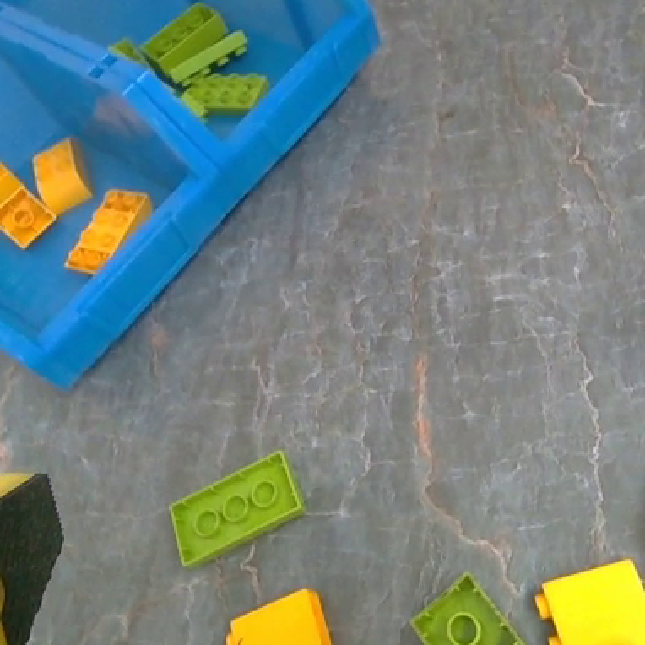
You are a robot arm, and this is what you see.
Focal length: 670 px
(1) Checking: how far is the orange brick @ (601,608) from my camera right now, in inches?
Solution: Its depth is about 10.4in.
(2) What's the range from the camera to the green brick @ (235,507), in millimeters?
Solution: Maybe 332mm.
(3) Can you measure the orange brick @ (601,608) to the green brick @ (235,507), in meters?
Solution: Roughly 0.175m.
